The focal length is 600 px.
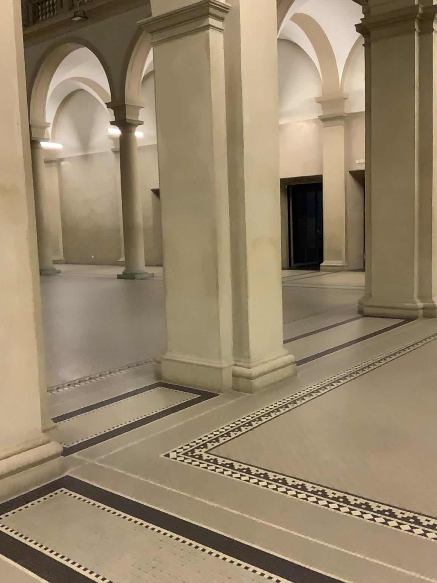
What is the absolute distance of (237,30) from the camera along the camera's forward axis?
4936mm

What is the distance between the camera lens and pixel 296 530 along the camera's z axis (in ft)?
9.28

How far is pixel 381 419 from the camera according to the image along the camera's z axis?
4.28 metres

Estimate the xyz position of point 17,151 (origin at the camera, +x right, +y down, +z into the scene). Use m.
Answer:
(-1.12, -0.77, 3.32)

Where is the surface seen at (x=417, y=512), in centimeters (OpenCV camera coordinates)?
(97, 108, 295)

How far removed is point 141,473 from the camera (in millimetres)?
3515

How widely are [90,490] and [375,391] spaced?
2557 millimetres

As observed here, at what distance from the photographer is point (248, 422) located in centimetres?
432

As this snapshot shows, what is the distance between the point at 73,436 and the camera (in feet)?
13.4

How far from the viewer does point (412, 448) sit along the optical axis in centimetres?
375

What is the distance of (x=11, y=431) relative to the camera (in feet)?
11.1

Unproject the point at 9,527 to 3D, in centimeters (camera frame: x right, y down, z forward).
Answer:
(-102, 114, 294)

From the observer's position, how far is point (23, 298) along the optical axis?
3391 mm

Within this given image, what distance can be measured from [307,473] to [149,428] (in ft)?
4.26
